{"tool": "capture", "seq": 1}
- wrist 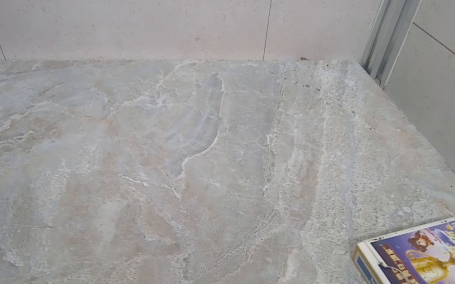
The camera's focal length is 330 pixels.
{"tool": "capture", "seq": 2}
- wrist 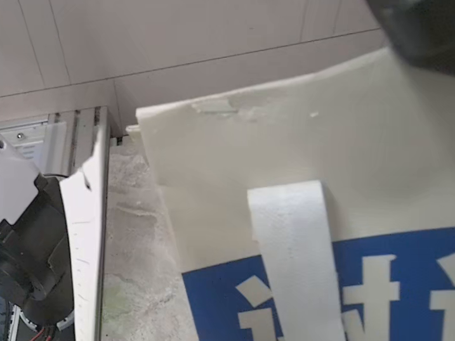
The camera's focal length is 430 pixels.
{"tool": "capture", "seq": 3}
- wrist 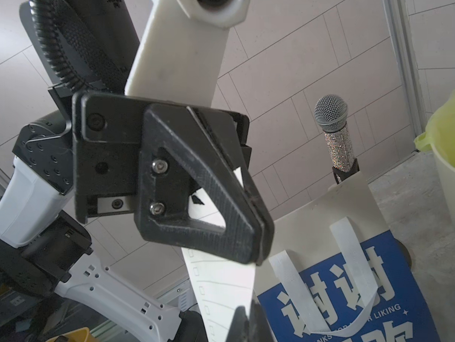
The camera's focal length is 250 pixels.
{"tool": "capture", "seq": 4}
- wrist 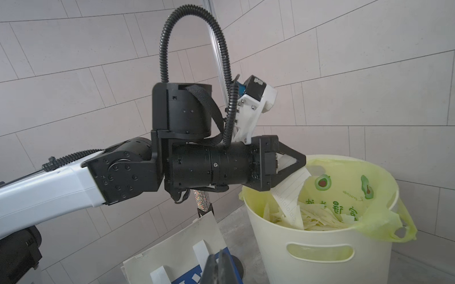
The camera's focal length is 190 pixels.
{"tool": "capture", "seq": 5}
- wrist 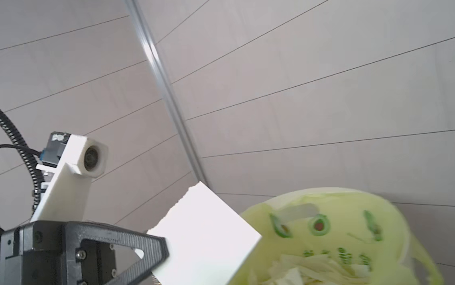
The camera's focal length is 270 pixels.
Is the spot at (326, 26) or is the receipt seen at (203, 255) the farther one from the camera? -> the spot at (326, 26)
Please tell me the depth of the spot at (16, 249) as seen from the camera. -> roughly 7.0 inches
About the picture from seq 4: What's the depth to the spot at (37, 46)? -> roughly 20.7 inches
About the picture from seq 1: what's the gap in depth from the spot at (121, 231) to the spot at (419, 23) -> roughly 6.7 inches
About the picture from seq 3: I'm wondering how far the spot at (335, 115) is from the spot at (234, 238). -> roughly 12.9 inches
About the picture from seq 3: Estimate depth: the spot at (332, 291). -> roughly 12.8 inches
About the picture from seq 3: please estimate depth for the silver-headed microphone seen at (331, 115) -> roughly 14.6 inches
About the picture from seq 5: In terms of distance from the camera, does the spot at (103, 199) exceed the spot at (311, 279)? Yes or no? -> yes
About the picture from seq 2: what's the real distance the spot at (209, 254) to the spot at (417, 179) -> roughly 2.8 inches
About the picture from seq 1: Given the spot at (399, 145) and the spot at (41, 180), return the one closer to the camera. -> the spot at (41, 180)
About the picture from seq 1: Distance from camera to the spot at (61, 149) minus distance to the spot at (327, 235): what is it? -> roughly 2.4 inches
